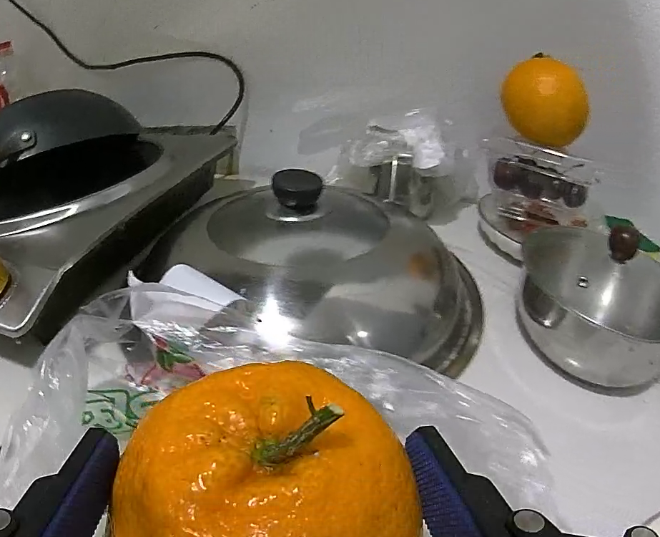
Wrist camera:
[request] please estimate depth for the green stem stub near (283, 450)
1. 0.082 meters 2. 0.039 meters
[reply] 1
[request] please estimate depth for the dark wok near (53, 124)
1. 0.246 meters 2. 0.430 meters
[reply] 2
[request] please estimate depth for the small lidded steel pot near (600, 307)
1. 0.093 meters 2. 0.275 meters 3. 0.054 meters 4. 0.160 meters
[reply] 2
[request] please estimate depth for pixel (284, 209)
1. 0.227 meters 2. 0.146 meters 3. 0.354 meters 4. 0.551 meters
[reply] 3
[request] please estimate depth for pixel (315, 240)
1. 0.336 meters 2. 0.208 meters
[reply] 1
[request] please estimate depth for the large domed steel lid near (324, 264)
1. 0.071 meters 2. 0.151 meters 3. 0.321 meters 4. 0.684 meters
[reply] 3
